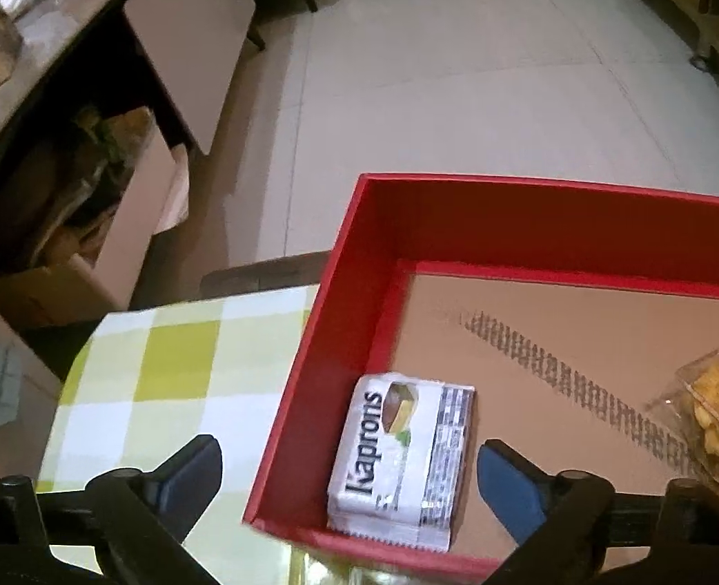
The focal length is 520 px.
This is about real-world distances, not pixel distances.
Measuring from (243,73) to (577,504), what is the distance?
1.161 metres

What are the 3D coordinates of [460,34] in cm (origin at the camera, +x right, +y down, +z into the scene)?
(21.4, -55.1, 98.7)

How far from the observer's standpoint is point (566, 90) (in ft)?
2.649

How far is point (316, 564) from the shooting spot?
216 millimetres

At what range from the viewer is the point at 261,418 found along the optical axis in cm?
27.0

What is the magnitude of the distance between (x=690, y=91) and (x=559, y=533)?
0.986 m

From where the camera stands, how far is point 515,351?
25.9cm

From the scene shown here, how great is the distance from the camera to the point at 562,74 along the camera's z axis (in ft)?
2.751

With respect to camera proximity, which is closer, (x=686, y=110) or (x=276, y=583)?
(x=276, y=583)

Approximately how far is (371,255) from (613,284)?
138 millimetres

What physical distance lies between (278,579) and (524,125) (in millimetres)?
752

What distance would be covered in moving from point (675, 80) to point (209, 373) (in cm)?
95.4

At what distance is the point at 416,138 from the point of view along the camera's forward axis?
801 millimetres

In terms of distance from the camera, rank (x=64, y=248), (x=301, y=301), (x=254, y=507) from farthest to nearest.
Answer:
1. (x=64, y=248)
2. (x=301, y=301)
3. (x=254, y=507)

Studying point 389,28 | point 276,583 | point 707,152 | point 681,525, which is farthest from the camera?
point 389,28

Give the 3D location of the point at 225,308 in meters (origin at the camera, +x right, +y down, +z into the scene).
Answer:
(-0.086, 0.010, 0.324)

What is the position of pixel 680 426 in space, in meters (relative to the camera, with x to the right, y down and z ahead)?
(0.156, 0.062, 0.209)

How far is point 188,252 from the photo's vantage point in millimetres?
757

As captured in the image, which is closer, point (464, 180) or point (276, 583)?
point (276, 583)

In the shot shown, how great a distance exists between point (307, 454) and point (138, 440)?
13.3cm

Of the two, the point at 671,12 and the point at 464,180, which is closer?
the point at 464,180

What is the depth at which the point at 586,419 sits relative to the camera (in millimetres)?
228

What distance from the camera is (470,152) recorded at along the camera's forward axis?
2.481 ft
